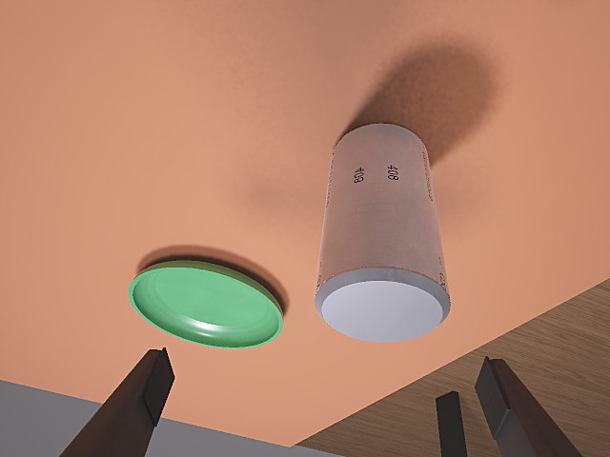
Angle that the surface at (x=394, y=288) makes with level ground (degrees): 0
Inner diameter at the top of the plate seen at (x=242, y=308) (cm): 15.8
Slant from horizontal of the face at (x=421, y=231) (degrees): 90
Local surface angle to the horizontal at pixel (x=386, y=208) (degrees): 90
